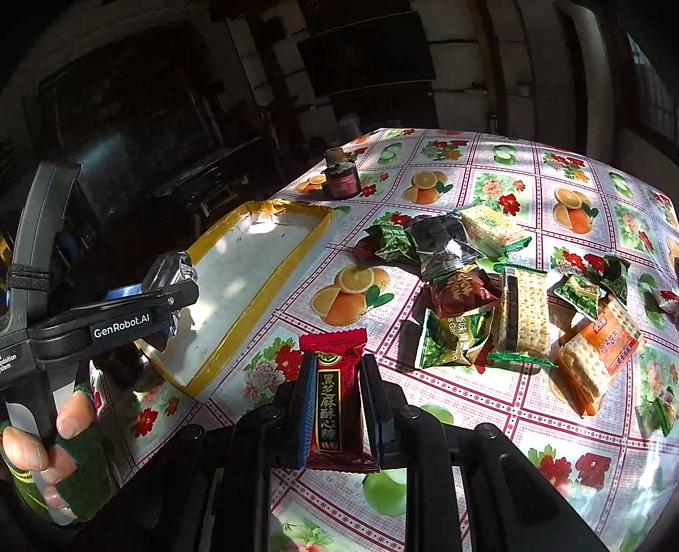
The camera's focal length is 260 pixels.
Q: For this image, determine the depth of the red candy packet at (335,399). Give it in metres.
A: 0.102 m
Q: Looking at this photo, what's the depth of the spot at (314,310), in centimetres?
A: 27.6 cm
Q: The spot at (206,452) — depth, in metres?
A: 0.058 m
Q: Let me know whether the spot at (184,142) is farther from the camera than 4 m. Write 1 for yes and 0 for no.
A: 0
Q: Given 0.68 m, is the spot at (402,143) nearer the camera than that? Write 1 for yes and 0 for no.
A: 1
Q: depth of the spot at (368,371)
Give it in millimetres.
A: 97 mm
